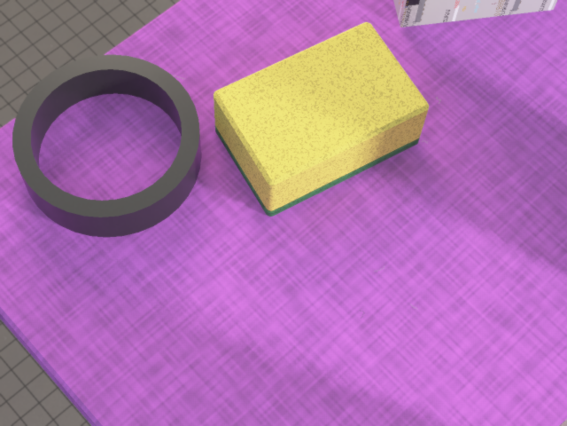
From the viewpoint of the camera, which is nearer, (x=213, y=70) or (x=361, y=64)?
(x=361, y=64)

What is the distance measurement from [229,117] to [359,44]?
79 mm

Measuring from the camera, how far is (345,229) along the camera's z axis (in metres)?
0.544

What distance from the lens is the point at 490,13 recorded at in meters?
0.600

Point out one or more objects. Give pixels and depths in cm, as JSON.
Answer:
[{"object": "sponge", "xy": [319, 117], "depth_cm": 52.8}]

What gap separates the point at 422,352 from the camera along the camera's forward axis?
517 mm

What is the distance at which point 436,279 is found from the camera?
53.4cm

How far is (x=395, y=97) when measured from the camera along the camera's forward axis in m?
0.534

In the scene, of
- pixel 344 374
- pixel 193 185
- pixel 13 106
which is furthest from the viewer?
pixel 13 106

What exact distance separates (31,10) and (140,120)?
3.662ft

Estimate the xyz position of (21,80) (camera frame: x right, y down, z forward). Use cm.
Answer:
(-38.4, -19.4, 155.6)

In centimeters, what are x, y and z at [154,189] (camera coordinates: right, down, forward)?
(-6.4, -1.2, 52.3)

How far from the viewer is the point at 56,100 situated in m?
0.555

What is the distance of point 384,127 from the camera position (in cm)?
52.7

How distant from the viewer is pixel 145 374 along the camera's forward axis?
508mm

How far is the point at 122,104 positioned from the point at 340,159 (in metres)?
0.127

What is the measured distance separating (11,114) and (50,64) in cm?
9.9

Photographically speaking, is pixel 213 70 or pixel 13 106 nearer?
pixel 213 70
